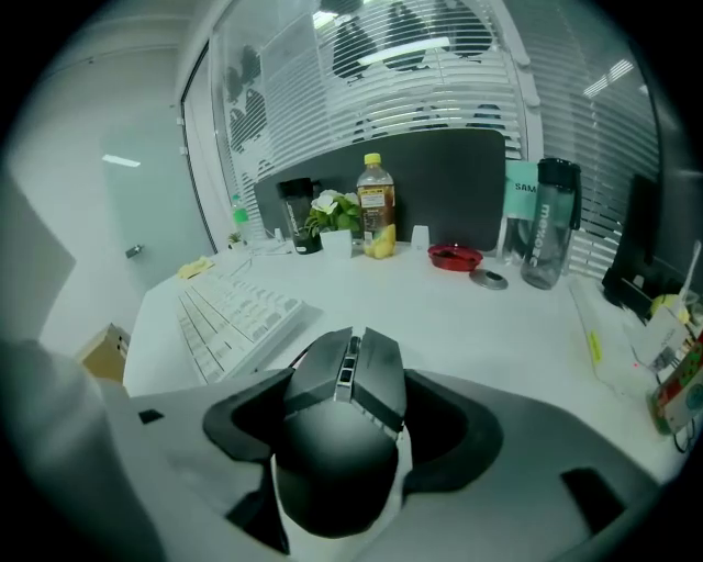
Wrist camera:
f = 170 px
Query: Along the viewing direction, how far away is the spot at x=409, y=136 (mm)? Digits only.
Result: 247
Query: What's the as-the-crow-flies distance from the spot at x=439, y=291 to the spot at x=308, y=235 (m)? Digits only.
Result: 0.330
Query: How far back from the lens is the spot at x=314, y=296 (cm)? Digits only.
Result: 24.8
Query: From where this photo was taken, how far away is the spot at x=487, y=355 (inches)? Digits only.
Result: 4.8
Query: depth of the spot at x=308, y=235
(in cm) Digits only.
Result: 40.5
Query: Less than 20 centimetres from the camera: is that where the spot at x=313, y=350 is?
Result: yes
